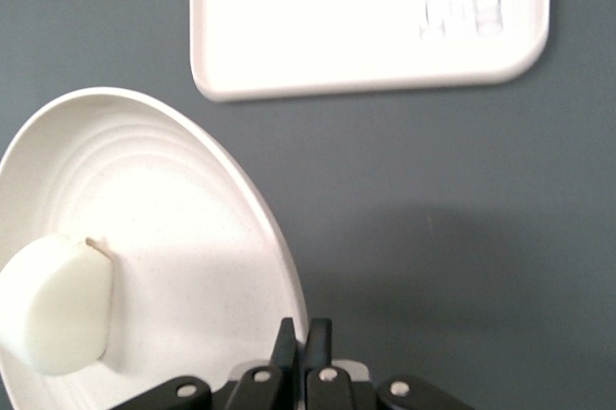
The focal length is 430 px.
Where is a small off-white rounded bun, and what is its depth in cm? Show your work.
Position in the image: (50, 296)
Edges: (42, 374), (55, 234)
Size in pixels = sqrt((55 - 42)^2 + (374 - 234)^2) = 141 px
True size: about 6.1 cm
Distance = focal length * true size / size in pixels = 430 * 6.1 / 141 = 18.6 cm
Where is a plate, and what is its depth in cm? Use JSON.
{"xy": [107, 165], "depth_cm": 19.1}
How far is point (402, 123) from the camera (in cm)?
33.9
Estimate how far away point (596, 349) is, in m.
0.294
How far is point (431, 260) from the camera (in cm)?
33.6
